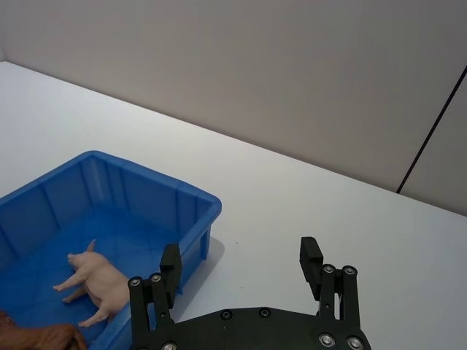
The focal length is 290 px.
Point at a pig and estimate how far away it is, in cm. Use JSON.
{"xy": [95, 275], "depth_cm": 24.4}
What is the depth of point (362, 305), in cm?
29.1
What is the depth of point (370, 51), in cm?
40.6
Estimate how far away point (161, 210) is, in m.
0.316
